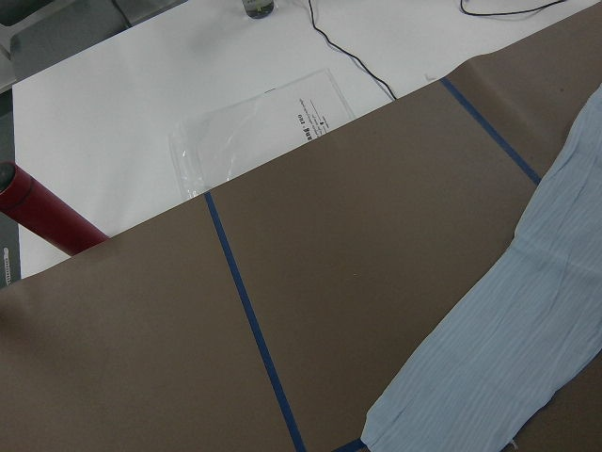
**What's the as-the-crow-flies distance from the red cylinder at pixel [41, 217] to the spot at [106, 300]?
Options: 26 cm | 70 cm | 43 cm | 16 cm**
16 cm

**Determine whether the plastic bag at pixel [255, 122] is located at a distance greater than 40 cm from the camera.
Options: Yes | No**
Yes

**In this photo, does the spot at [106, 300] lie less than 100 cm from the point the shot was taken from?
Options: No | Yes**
Yes

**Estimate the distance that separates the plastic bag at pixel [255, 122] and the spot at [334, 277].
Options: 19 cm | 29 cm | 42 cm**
42 cm

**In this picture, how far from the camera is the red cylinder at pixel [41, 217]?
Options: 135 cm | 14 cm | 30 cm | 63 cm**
63 cm

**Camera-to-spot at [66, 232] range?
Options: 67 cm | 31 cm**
67 cm

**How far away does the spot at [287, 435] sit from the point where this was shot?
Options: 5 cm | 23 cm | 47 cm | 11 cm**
47 cm

